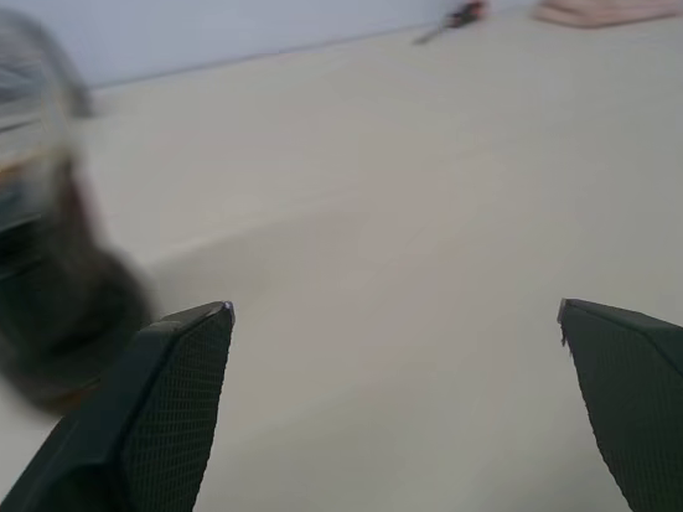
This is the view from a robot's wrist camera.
farther from camera: the point at (177, 414) than the point at (224, 335)? Answer yes or no.
Answer: no
Looking at this photo, what's the depth of the point at (145, 388)? Give it in m.
Answer: I'd estimate 0.064 m.
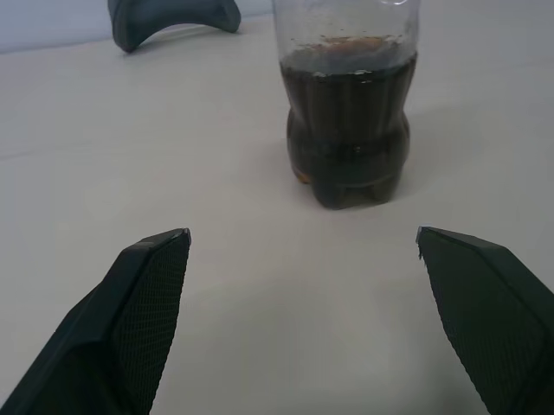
farther from camera: the point at (298, 49) than the point at (522, 317)? Answer yes or no.
Answer: yes
Looking at this photo, what's the depth of the point at (322, 190)? Give it in m.
Answer: I'd estimate 0.183 m.
